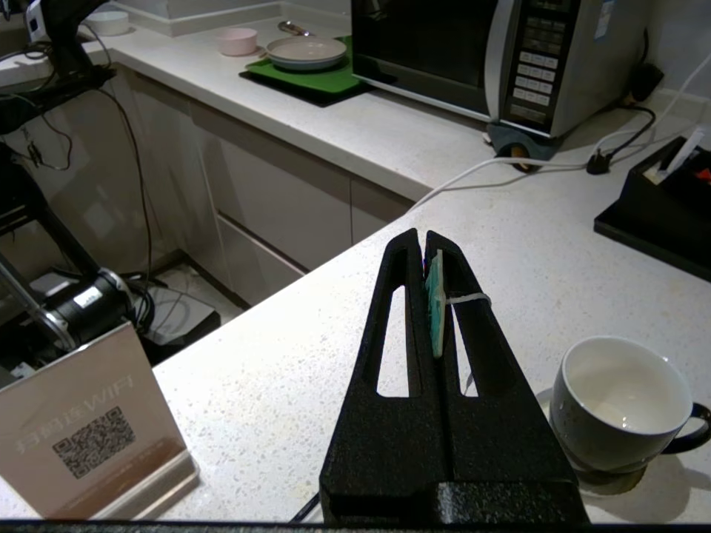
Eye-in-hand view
- distance camera the surface at (124, 219)
I need it in m.
- That's 1.69 meters.
- distance camera the surface at (31, 279)
I need it in m.
- That's 1.51 meters.
- distance camera the surface at (27, 150)
I need it in m.
- That's 1.26 meters.
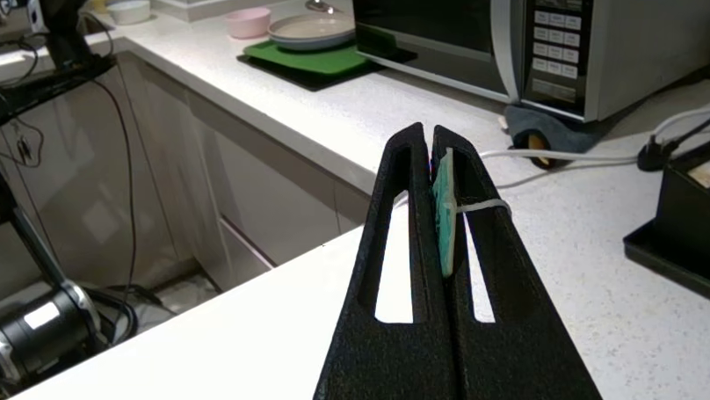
- distance camera the surface at (105, 328)
I need it in m.
- That's 1.38 meters.
- distance camera the green paper tag near (444, 212)
I need it in m.
- That's 0.10 meters.
- distance camera the surface at (180, 299)
I need it in m.
- That's 1.86 meters.
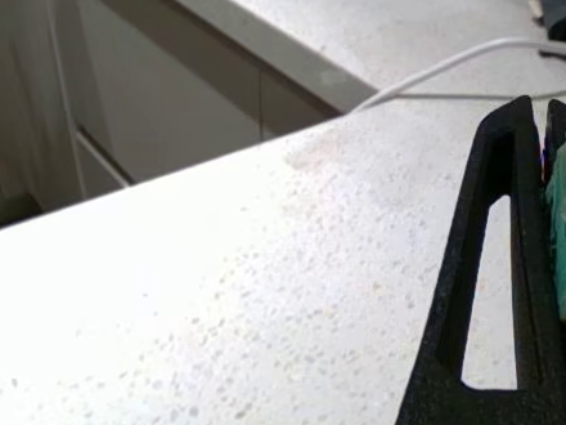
- distance camera the surface at (62, 139)
I need it in m.
- That's 1.50 meters.
- distance camera the surface at (270, 59)
I need it in m.
- That's 0.74 meters.
- distance camera the surface at (349, 130)
I need it in m.
- That's 0.56 meters.
